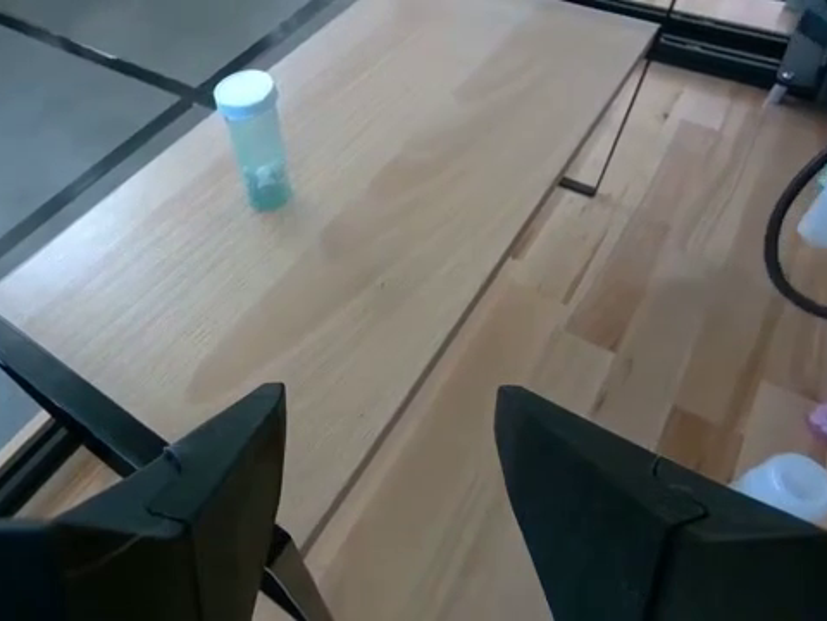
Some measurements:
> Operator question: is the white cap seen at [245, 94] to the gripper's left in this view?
Yes
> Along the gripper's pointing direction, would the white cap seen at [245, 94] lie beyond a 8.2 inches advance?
No
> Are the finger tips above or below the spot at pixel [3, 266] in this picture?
Below
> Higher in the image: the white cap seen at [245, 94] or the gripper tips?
The white cap seen at [245, 94]
